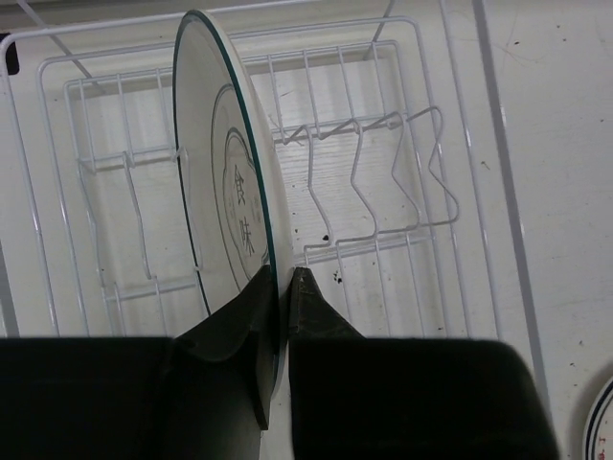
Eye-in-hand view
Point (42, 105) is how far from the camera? It's about 0.282 m away.
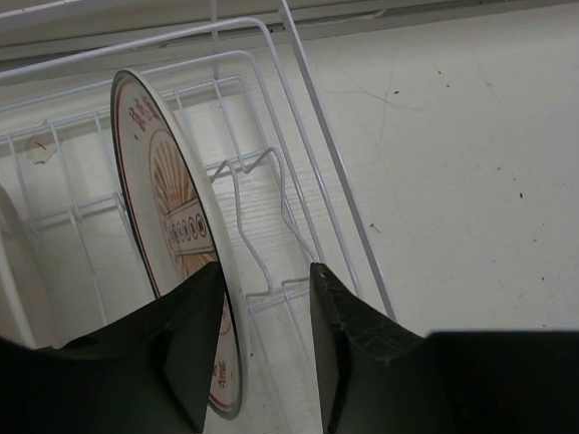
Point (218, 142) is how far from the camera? It's about 0.310 m away.
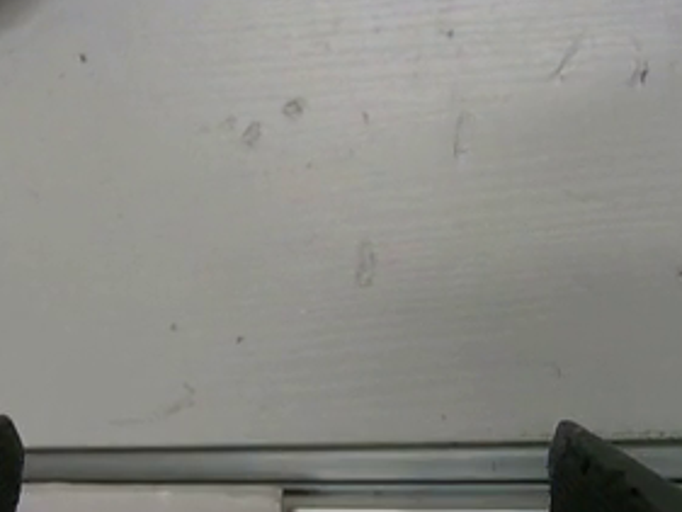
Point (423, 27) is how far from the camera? It's about 0.275 m away.
